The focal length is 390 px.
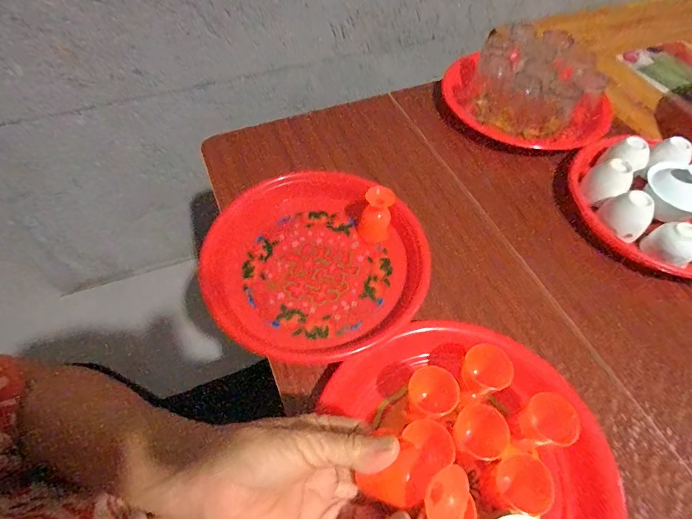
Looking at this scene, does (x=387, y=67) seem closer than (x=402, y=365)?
No

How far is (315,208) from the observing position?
0.516 meters

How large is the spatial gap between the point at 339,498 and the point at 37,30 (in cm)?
76.5

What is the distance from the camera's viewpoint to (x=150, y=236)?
0.992m

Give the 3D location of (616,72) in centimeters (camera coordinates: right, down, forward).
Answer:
(53.1, -36.8, 77.5)

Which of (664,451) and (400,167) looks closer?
(664,451)

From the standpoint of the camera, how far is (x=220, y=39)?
696 millimetres

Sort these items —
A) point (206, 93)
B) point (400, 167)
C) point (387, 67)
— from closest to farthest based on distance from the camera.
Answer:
point (400, 167)
point (206, 93)
point (387, 67)

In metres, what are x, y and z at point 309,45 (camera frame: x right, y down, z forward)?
(-0.072, -0.419, 0.766)

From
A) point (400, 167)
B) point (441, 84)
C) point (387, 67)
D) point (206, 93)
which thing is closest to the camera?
point (400, 167)

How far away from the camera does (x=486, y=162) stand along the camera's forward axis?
0.579 m

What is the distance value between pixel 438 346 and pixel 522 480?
133 millimetres

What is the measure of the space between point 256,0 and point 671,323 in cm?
76.8

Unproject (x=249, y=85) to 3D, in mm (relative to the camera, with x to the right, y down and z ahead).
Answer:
(-196, -351, 783)

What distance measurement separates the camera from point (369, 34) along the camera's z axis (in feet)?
2.578

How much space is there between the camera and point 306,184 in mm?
518

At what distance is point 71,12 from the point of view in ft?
1.922

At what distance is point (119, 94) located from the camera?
69.4cm

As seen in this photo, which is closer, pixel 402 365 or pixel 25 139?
pixel 402 365

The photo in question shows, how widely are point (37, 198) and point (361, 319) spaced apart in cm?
78.1

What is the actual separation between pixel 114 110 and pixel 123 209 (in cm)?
26.5

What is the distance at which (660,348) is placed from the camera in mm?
436
